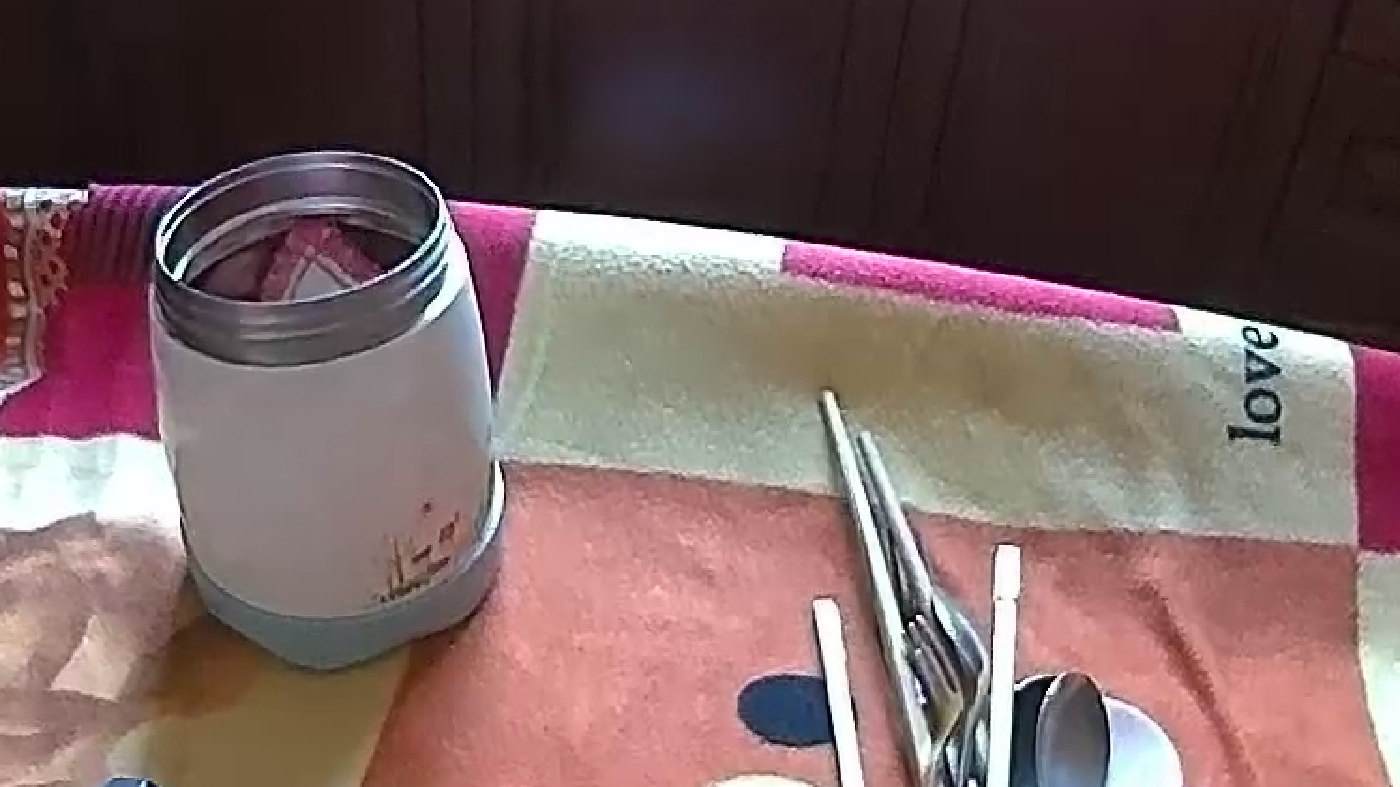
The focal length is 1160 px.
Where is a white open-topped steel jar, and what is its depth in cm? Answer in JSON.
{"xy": [325, 405], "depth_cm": 28.4}
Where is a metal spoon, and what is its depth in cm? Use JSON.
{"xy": [1071, 750], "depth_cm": 32.0}
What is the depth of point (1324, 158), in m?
0.954
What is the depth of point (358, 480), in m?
0.302
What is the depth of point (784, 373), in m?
0.416
